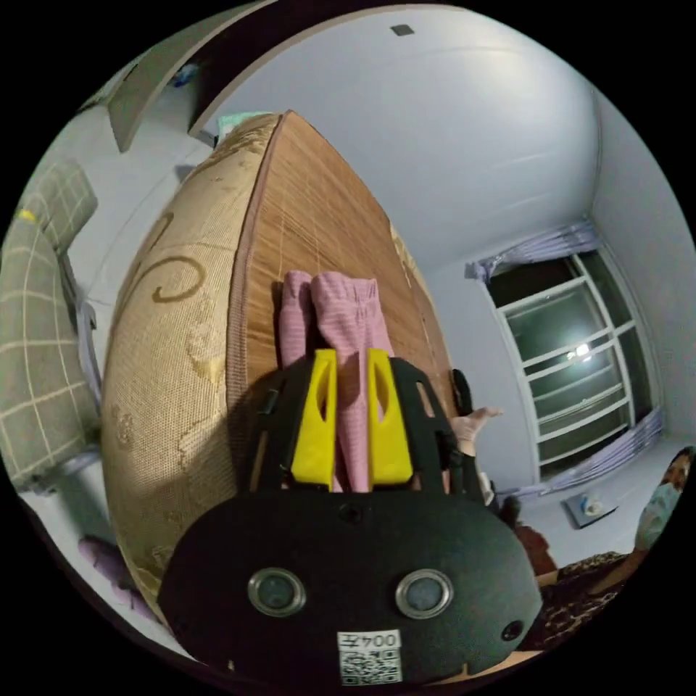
i need the depth for point (169,336)
10 centimeters
How far from the camera would you say point (289,299) is?
17 centimeters
In this picture, how far from the camera is point (252,254)?
18 centimeters
Report the point-to-point distance between point (169,336) and point (507,365).
249 centimeters
Looking at this photo, what's the depth of point (257,514)?
4 centimeters
distance from point (252,254) to point (273,333)?
8 centimeters
please estimate depth for point (415,452)
7 centimeters
